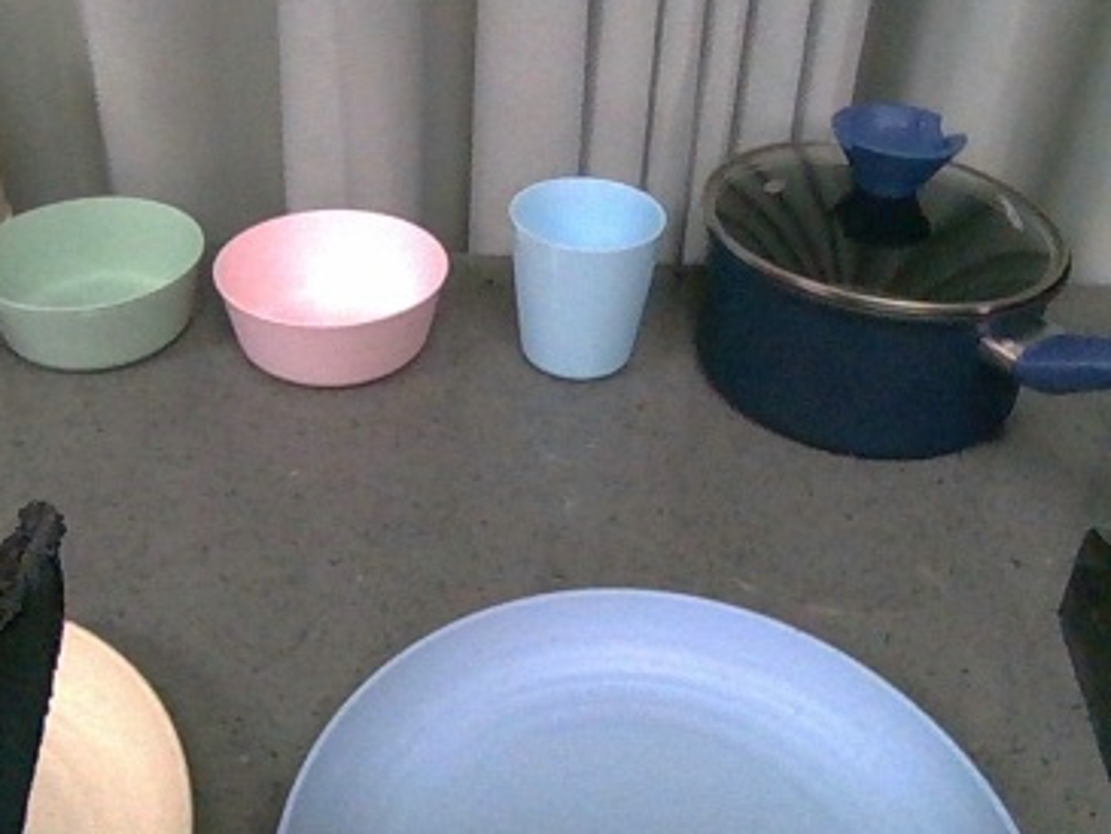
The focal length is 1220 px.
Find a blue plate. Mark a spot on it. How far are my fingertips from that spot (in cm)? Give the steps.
Where the fingertips would meet: pixel (550, 564), depth ≈ 10.0 cm
Blue plate: pixel (668, 820), depth ≈ 38.6 cm
Forward = object depth - fingertip depth = 38.6 - 10.0 = 28.6 cm
Right of the fingertips ≈ 6.0 cm
Down from the fingertips ≈ 14.7 cm
Distance = √(forward² + right² + down²) = √(28.6² + 6.0² + 14.7²) = 32.7 cm
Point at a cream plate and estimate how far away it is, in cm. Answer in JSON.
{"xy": [105, 802], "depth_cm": 37.3}
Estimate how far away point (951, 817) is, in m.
0.374
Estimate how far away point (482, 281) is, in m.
0.681
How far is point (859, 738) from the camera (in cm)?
40.4
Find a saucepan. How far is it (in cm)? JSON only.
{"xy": [865, 372], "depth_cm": 52.9}
